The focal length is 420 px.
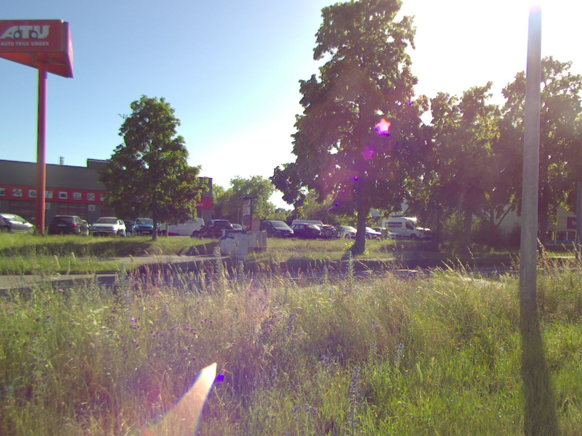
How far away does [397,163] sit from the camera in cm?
2677

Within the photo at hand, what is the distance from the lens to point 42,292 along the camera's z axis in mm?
3647

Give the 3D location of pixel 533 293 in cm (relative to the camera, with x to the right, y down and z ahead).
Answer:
(386, 116, 648)

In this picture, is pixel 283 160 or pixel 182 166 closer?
pixel 182 166

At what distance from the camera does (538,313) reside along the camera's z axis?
571 cm

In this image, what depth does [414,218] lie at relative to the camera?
40801 mm

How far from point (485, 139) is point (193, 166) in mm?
19513

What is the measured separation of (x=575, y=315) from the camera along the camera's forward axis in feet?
18.7

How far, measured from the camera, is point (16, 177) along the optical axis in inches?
1890

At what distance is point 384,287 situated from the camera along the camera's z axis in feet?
18.0

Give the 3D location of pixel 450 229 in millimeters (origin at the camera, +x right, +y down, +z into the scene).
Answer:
(17133, 1161, 44473)

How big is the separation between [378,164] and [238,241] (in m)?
9.71

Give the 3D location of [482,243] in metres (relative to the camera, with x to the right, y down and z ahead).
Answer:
(18.66, 2.35, 40.11)

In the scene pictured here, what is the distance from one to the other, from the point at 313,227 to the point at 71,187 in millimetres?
30930

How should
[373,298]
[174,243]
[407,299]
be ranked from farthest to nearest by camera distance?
[174,243]
[373,298]
[407,299]

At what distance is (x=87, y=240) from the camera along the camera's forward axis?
25.5 metres

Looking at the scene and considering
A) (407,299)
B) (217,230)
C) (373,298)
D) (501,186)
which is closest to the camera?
(407,299)

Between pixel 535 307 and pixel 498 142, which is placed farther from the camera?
pixel 498 142

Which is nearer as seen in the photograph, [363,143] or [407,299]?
[407,299]

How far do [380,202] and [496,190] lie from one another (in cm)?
1446

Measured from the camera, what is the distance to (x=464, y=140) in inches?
1258

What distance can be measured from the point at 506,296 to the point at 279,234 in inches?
1115

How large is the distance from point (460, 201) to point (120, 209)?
78.0ft
